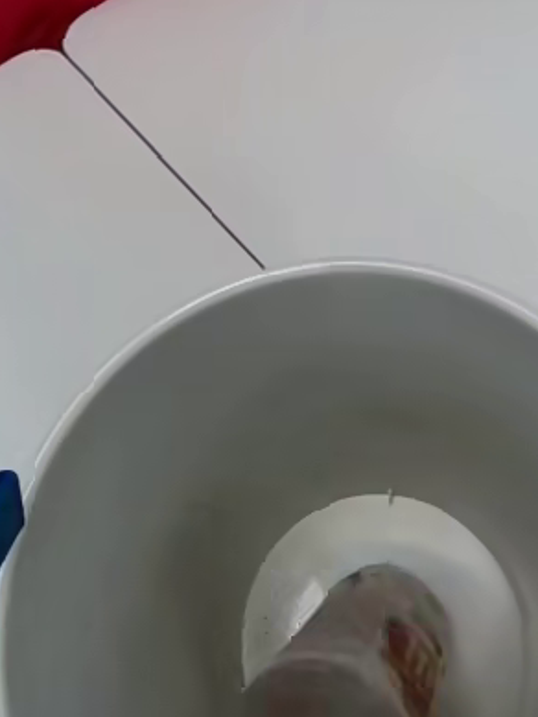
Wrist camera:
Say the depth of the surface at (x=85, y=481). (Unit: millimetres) about 264 mm
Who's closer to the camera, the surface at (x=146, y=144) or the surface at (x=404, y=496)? the surface at (x=404, y=496)
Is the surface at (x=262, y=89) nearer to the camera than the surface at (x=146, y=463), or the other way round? the surface at (x=146, y=463)
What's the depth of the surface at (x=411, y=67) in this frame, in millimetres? about 585 mm
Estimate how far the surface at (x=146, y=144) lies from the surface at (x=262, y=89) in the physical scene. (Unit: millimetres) about 110 mm
